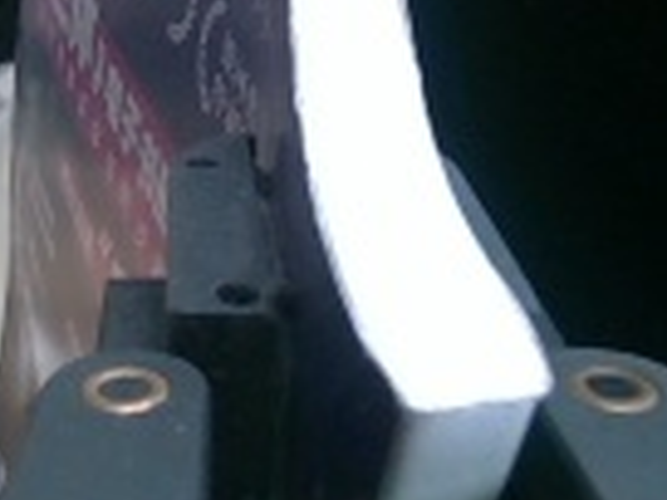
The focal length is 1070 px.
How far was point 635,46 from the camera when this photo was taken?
4.282 feet

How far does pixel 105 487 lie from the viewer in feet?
0.21

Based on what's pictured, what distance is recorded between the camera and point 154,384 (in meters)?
0.07

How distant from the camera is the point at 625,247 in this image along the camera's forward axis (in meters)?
1.34

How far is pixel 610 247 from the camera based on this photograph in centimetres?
135.4

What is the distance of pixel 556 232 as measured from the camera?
4.551 ft

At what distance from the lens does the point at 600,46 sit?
1.33m
